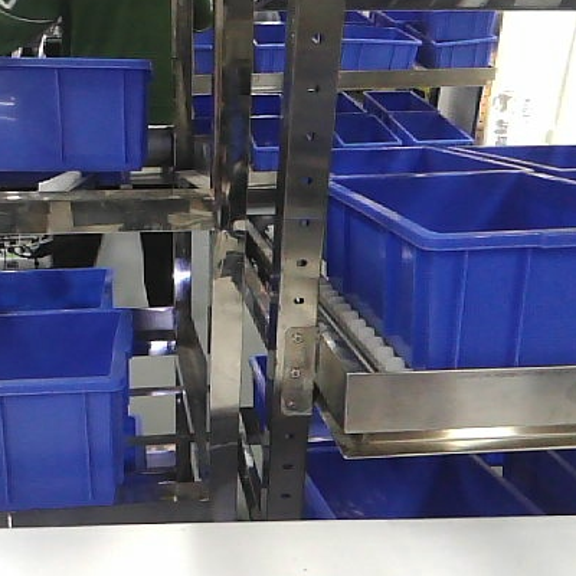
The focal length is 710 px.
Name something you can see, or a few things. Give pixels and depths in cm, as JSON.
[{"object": "right blue plastic bin", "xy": [480, 268], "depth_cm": 74.1}, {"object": "stainless steel shelf rack", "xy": [372, 408], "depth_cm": 75.8}]
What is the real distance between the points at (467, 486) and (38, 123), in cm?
101.7
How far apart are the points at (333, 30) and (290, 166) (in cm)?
14.2
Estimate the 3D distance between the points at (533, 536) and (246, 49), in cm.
60.3
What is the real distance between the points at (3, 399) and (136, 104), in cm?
54.3
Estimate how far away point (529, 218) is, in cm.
113.9
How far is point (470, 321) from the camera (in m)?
0.76
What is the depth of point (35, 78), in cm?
110.2
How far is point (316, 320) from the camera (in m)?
0.86
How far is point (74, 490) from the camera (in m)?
0.89
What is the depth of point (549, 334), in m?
0.77
